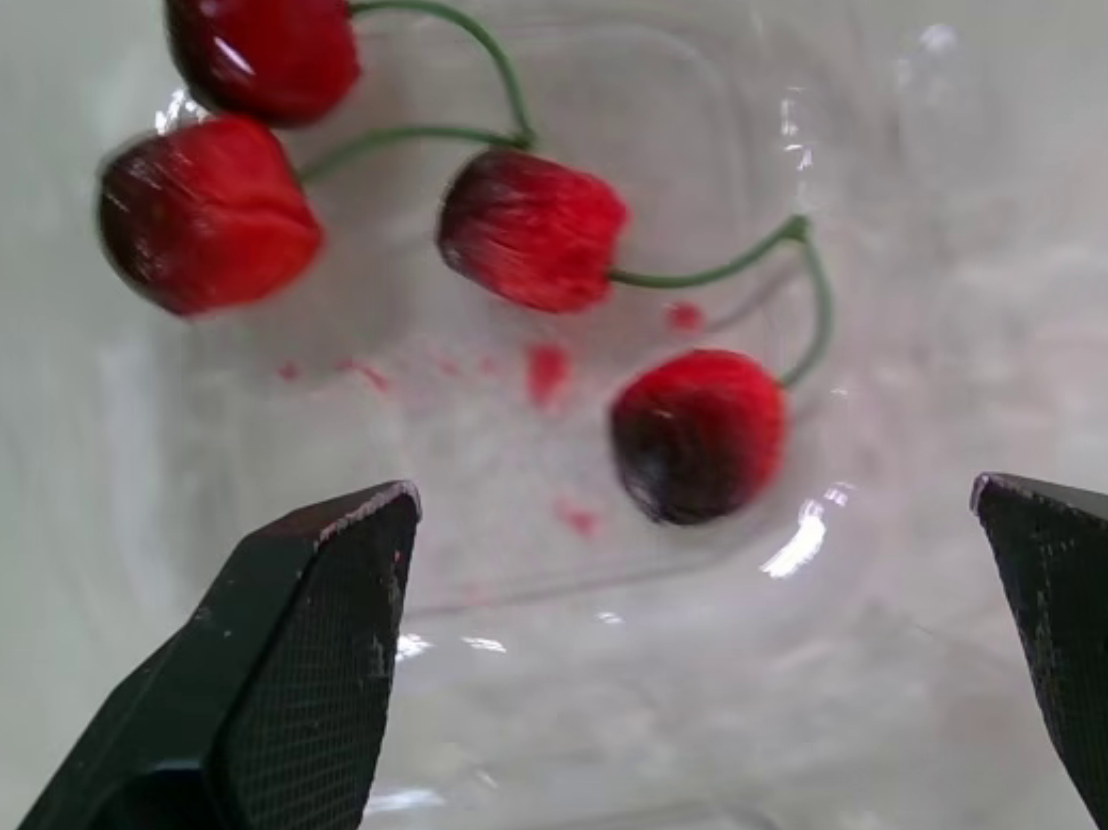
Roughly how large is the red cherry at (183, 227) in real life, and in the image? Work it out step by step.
Actual size ~ 3.3 cm
Edge pixels: (111, 262), (292, 176)
Apparent size = sqrt((292 - 111)**2 + (262 - 176)**2) = 200 px
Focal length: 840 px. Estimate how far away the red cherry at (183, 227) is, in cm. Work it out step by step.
Distance from the camera = focal length * actual size / apparent size = 840 * 3.3 / 200 = 13.9 cm
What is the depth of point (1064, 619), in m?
0.083
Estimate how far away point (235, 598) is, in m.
0.067
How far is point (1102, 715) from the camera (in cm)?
7.6
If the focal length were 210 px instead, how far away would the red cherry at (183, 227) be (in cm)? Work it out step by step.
Distance from the camera = focal length * actual size / apparent size = 210 * 3.3 / 200 = 3.5 cm
